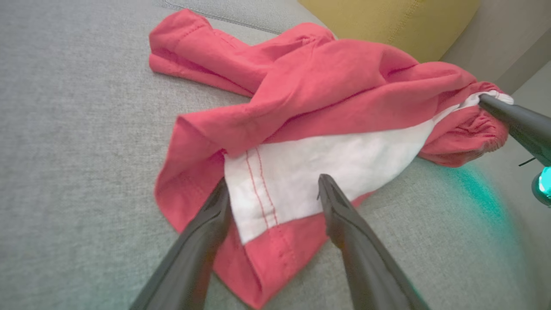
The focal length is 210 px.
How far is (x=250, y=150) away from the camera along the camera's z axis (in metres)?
0.107

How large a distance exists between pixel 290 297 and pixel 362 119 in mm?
105

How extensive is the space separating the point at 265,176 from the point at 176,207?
4.1 centimetres

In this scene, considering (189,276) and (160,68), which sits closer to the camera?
(189,276)

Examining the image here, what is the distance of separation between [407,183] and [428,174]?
0.152ft

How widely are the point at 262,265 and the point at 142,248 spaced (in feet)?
0.151

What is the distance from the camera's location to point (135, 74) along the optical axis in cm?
13.1

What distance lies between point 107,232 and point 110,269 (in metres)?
0.013

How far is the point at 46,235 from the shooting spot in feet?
0.221

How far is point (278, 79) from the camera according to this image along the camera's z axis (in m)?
0.111

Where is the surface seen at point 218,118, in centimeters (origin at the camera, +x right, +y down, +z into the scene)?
(-2.3, -1.8, 8.4)

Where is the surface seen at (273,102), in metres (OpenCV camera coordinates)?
(-0.001, -0.028, 0.095)

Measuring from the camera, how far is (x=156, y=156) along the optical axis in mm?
100

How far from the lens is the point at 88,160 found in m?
0.087

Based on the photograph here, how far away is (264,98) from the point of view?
0.100 metres

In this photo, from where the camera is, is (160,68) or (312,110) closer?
(312,110)

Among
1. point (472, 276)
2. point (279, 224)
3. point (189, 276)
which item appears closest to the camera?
point (189, 276)

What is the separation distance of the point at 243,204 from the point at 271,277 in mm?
32

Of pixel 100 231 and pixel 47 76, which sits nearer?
pixel 100 231

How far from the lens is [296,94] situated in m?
0.102

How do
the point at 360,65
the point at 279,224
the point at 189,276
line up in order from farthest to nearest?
the point at 360,65 > the point at 279,224 > the point at 189,276

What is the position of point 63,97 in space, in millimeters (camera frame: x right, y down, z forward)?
(-107, -34, 100)

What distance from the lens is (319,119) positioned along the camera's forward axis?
0.393 ft
